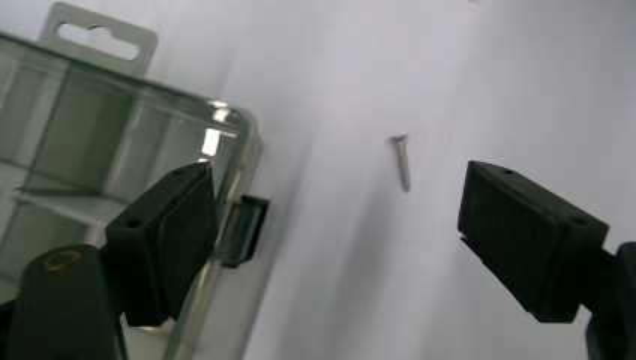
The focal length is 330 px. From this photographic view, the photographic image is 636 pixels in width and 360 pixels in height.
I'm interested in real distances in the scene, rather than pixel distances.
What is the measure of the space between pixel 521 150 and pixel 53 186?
18.7cm

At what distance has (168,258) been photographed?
0.07 meters

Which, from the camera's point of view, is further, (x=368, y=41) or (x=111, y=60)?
(x=368, y=41)

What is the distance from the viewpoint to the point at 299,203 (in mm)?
144

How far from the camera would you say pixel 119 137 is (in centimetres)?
14.4

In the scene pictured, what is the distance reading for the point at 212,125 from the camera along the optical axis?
146 mm

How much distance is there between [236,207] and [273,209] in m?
0.04

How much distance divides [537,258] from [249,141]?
3.36 inches

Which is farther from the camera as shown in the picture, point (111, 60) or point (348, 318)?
point (348, 318)

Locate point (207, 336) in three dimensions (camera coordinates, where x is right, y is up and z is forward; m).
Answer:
(-0.048, -0.068, 0.141)

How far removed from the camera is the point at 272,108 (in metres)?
0.15

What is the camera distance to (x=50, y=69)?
150 millimetres

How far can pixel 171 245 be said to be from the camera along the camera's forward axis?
0.232 ft

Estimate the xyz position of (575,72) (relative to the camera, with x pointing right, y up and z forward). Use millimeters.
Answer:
(115, 48, 144)

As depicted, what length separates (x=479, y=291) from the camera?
0.455 feet

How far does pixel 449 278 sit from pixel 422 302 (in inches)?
0.61

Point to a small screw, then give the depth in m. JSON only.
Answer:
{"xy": [401, 161], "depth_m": 0.143}

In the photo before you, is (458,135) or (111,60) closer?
(111,60)
